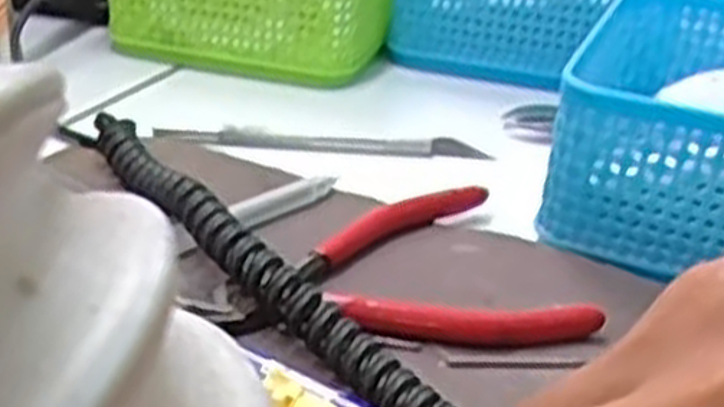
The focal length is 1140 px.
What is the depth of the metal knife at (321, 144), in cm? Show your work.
Edge pixels: (152, 132), (482, 151)
Real size across the view ≈ 13.7 cm
Size in pixels = sqrt((482 - 152)^2 + (151 - 132)^2) = 331 px
Distance = focal length * real size / size in pixels = 1140 * 13.7 / 331 = 47.2 cm
